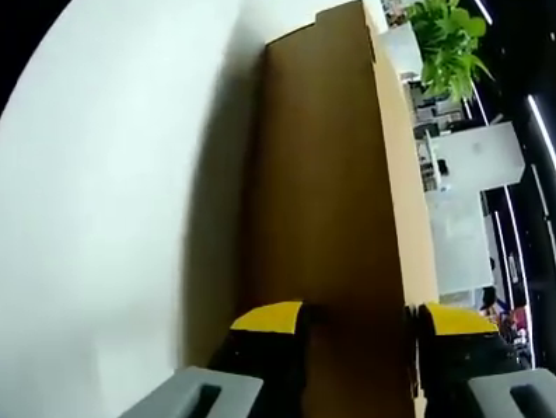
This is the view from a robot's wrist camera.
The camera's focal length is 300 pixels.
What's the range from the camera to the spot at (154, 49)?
Its depth is about 14 cm.
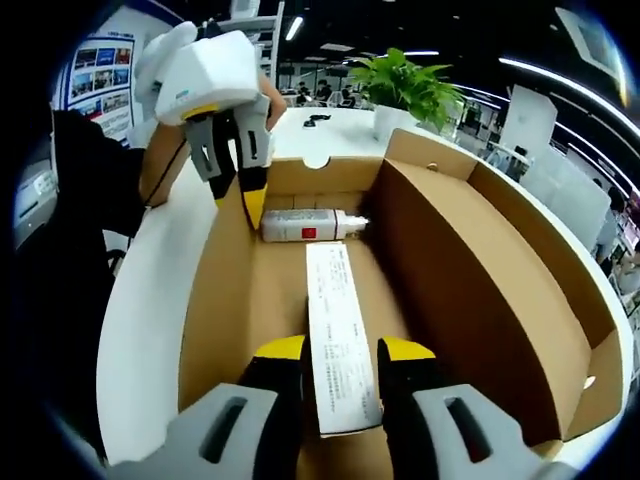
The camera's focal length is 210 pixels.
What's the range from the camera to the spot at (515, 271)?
Its depth is about 11 cm.
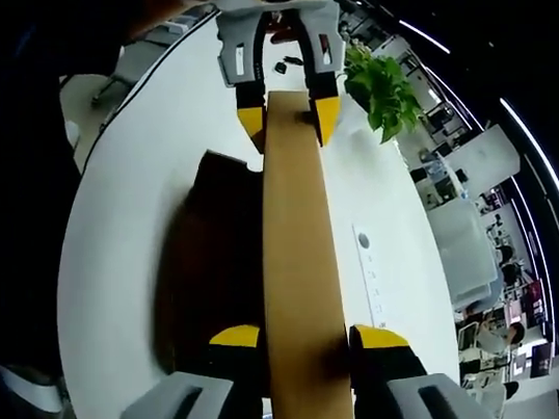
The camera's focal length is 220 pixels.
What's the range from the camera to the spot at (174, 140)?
Its depth is about 37 cm.
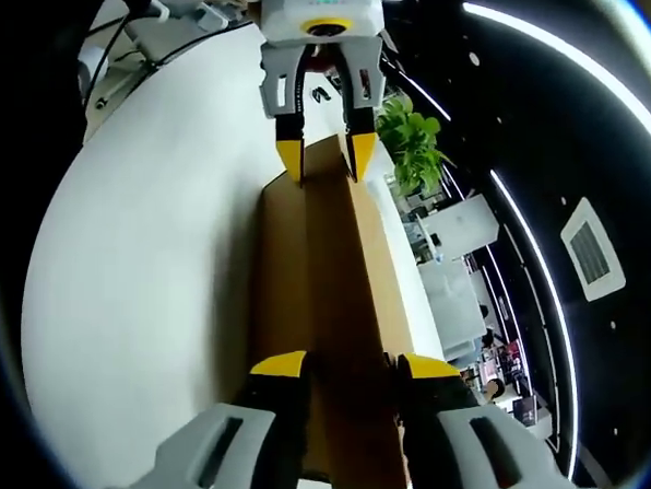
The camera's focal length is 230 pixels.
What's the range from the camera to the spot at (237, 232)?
Its depth is about 22 cm.
